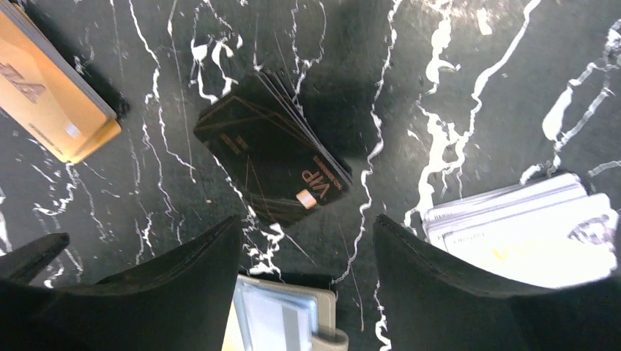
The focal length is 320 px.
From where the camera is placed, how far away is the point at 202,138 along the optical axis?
0.187 m

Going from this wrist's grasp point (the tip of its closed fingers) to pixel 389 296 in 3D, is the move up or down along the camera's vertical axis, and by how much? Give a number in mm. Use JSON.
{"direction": "down", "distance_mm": 23}

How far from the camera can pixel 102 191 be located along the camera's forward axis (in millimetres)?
232

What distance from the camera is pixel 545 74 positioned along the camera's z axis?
0.515ft

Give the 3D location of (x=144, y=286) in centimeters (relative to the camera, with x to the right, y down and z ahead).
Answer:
(-3.5, 2.3, 6.6)

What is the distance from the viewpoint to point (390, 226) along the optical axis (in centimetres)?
12.4

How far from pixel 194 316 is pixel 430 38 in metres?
0.158

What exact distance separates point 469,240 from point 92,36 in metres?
0.252

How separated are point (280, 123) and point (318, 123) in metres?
0.024

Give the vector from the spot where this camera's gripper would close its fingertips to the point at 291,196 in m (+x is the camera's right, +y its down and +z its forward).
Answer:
(-0.010, -0.008, 0.048)

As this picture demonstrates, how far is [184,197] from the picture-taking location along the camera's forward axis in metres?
0.224

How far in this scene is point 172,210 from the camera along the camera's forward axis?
0.230 metres

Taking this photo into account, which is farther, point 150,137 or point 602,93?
point 150,137

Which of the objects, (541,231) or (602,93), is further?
(541,231)

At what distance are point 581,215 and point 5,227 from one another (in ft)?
1.372

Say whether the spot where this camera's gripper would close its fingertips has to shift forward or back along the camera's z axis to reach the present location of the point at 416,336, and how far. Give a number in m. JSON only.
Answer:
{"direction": "back", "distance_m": 0.064}

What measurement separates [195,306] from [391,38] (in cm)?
14.7

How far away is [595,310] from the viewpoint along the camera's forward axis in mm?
36

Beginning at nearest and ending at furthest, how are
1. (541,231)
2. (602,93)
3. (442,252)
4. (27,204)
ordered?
1. (442,252)
2. (602,93)
3. (541,231)
4. (27,204)

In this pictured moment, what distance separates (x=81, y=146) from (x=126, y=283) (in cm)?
17.7

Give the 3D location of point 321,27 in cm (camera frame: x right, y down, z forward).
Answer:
(0.5, -7.7, 16.2)

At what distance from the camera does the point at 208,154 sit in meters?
0.205

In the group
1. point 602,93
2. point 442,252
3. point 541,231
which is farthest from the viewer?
point 541,231

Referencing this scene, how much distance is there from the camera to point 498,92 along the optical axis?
164 mm

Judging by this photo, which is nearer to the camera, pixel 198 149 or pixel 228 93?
pixel 228 93

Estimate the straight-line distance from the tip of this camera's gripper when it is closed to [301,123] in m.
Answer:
0.057

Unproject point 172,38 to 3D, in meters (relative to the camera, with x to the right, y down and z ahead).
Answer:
(-0.077, -0.078, 0.174)
